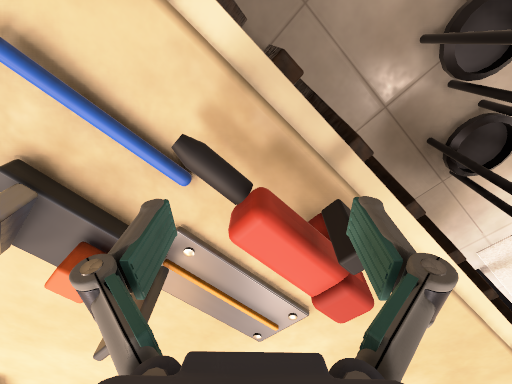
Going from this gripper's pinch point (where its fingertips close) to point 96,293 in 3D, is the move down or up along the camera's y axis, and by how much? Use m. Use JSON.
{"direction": "down", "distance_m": 0.023}

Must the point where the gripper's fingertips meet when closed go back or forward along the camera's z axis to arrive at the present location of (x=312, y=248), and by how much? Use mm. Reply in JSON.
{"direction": "forward", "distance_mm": 86}

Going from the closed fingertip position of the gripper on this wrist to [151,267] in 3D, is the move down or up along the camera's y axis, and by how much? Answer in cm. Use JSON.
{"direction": "down", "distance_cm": 2.1}

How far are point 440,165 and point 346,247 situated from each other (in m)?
1.53

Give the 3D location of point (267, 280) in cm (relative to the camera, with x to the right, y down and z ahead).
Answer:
(1.9, 14.5, 40.3)

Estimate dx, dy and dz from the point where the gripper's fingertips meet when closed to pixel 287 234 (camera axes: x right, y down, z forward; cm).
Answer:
(2.5, 2.3, 7.4)

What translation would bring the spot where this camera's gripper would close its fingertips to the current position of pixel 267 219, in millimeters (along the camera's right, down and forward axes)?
(7, 10, 66)

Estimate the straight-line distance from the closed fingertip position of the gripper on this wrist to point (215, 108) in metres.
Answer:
0.17

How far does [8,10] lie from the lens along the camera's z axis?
0.22 metres

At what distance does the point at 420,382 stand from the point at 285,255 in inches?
25.01

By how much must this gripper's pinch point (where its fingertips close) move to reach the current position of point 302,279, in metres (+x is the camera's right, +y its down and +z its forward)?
(0.042, 0.071, 0.100)

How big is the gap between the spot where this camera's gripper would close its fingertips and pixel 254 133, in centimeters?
16.0

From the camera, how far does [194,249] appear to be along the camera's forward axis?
35.4 cm

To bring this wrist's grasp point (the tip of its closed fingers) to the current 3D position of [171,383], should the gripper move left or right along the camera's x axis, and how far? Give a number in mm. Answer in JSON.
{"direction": "left", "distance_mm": 19}

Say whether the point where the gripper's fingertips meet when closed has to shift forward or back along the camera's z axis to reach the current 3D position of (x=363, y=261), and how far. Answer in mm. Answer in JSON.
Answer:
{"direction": "back", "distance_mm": 21}

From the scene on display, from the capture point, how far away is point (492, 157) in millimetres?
1249

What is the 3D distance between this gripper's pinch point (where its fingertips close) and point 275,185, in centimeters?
17.6

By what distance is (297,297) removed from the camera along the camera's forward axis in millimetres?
423

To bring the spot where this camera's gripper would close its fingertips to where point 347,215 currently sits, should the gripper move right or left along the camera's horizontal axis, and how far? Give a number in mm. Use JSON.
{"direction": "right", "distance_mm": 74}

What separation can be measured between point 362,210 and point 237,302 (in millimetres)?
350
